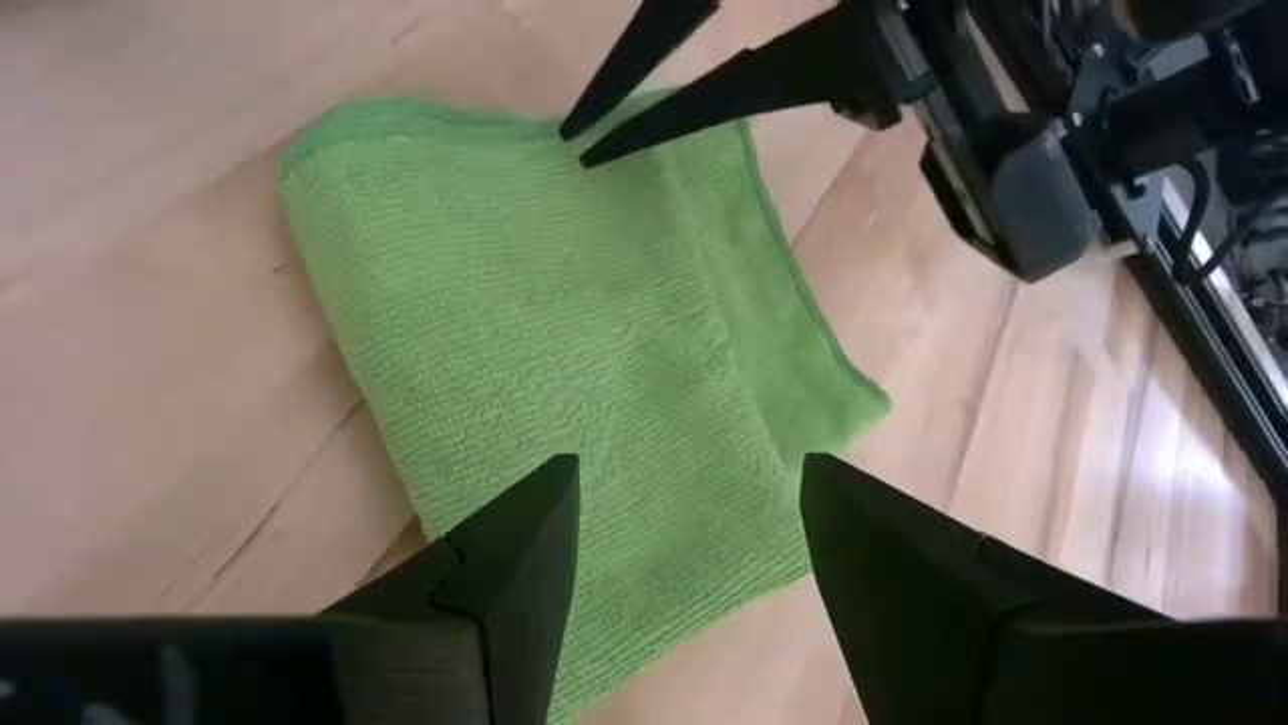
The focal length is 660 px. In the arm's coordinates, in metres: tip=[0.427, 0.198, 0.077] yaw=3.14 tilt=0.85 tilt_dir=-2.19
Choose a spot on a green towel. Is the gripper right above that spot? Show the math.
Green towel: pixel (570, 309)
Where the gripper would land: (503, 514)
Offset right in the image ≈ 0.010 m
Offset up in the image ≈ 0.056 m
Image right, in the arm's axes = (cos(yaw), sin(yaw)) = (cos(3.14), sin(3.14)) = (-1.000, 0.002)
Image up, in the arm's axes = (-sin(yaw), cos(yaw)) = (-0.002, -1.000)
Move = offset right · image right + offset up · image up = 0.010 · (-1.000, 0.002) + 0.056 · (-0.002, -1.000) = (-0.010, -0.056) m
Goal = tip + move = (0.427, 0.198) + (-0.010, -0.056) = (0.417, 0.142) m
Length of the move = √((-0.010)² + (-0.056)²) = 0.057 m
Lined up (within 0.02 m)? 0.057 ≥ 0.02, so no
